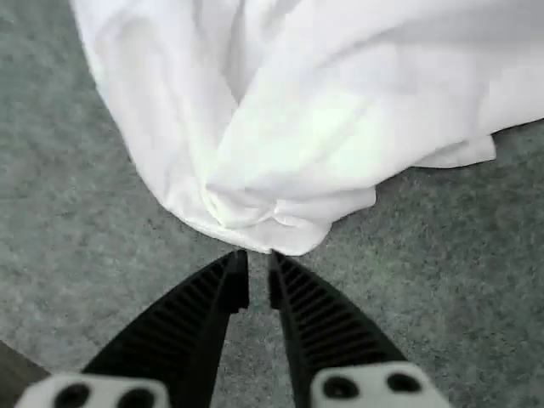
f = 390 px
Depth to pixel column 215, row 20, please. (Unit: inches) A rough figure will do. 7 inches.
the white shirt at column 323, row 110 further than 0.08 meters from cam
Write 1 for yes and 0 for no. 1
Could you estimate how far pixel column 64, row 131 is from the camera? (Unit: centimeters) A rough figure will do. 20 centimeters.
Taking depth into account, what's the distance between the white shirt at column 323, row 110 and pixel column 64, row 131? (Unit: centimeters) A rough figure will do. 13 centimeters.
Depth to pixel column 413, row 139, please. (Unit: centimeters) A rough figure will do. 18 centimeters.
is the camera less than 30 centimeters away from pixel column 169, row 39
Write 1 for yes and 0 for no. 1
